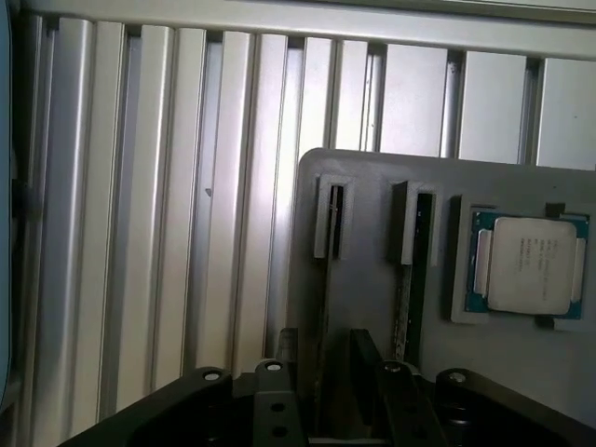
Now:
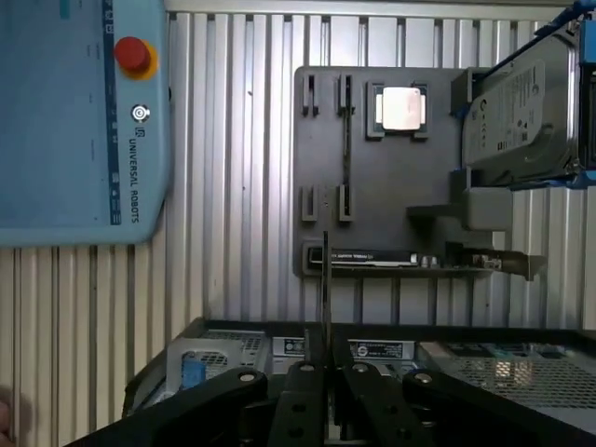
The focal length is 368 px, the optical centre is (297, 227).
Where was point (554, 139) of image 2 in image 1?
out of view
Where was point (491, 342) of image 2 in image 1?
out of view
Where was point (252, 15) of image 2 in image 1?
[222, 31]
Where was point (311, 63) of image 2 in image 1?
[340, 142]
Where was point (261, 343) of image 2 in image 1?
out of view
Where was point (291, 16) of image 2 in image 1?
[303, 38]
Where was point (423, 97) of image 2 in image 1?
[580, 242]
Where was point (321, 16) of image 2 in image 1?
[368, 42]
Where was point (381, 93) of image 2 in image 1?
[489, 228]
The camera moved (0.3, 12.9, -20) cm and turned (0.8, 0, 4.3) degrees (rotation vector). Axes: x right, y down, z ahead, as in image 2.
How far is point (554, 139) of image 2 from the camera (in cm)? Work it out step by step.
Match in image 1: out of view, so can't triangulate
Depth ≈ 24.2 cm
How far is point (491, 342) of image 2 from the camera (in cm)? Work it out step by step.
Match in image 1: out of view, so can't triangulate
Depth ≈ 36.9 cm
